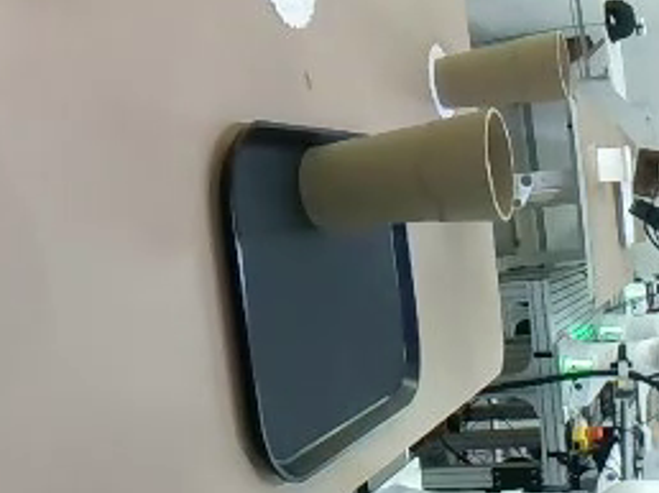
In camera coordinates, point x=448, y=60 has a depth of 111.5 centimetres.
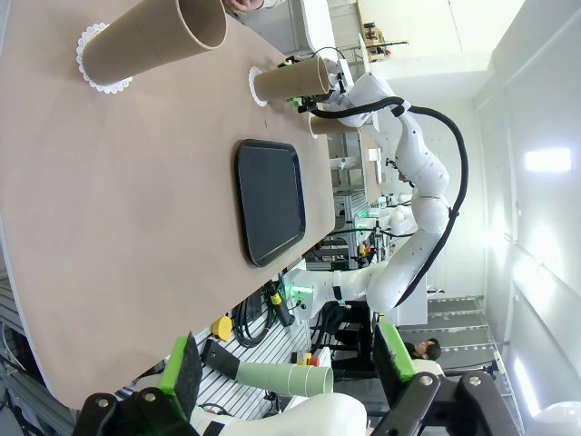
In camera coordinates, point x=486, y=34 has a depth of 382.8 centimetres.
